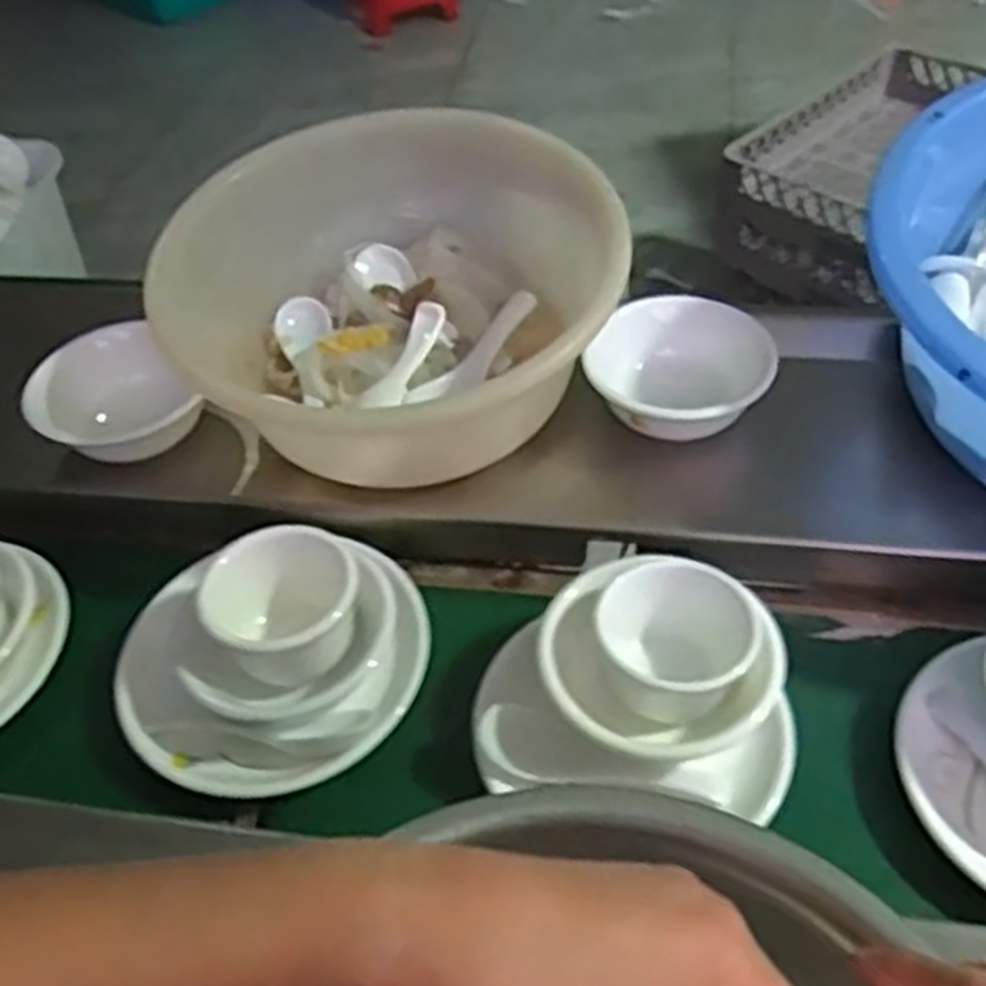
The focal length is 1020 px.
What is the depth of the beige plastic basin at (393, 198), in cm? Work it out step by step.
Opposite edges: (144, 286), (628, 286)
Real span ≈ 29.7 cm
Apparent span = 628 − 144 = 484 px
Depth = focal length × real span / apparent span = 1020 × 29.7 / 484 = 62.6 cm
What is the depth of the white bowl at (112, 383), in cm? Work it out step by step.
Opposite edges: (29, 426), (151, 335)
Real span ≈ 9.5 cm
Apparent span = √((151 − 29)² + (426 − 335)²) = 152 px
Depth = focal length × real span / apparent span = 1020 × 9.5 / 152 = 63.8 cm
